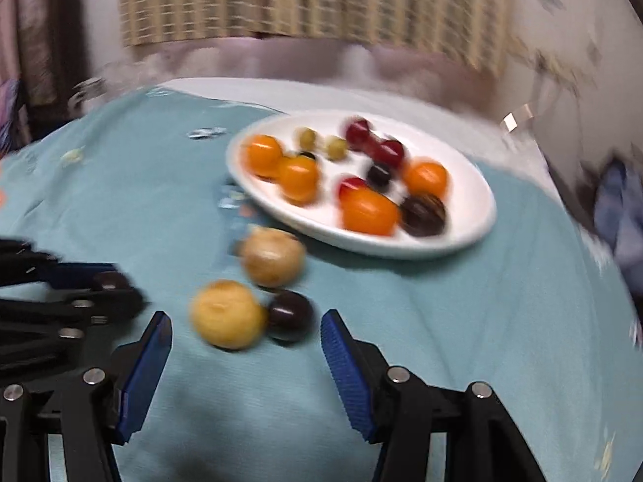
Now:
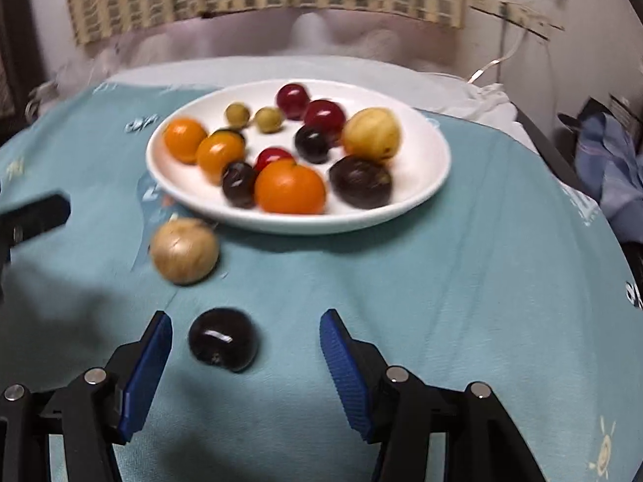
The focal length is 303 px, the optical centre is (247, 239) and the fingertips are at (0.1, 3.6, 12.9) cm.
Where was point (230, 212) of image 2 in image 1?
[320, 227]
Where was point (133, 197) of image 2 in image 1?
[209, 203]
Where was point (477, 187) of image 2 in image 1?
[513, 229]
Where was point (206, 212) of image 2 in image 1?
[297, 224]
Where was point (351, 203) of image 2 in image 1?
[414, 233]
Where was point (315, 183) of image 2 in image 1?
[390, 211]
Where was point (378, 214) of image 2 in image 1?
[445, 243]
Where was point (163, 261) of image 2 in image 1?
[256, 265]
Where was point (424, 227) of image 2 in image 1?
[472, 261]
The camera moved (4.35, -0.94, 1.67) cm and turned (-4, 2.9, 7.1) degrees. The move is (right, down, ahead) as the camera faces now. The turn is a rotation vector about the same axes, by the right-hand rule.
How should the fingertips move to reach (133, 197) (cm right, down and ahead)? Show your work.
Match in image 1: (209, 203)
Lens distortion: too large to triangulate
Estimated depth ≈ 23.8 cm
Right of the camera ≈ -9.5 cm
Down from the camera ≈ -3.5 cm
From the fingertips = (right, down, depth) − fingertips = (-9.5, -3.5, 23.8) − (0.1, 3.6, 12.9) = (-9.6, -7.1, 10.9) cm
Between the fingers? no
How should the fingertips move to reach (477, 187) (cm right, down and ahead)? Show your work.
Match in image 1: (513, 229)
Lens distortion: too large to triangulate
Estimated depth ≈ 18.2 cm
Right of the camera ≈ 17.8 cm
Down from the camera ≈ -4.1 cm
From the fingertips = (right, down, depth) − fingertips = (17.8, -4.1, 18.2) − (0.1, 3.6, 12.9) = (17.7, -7.7, 5.3) cm
Between the fingers? no
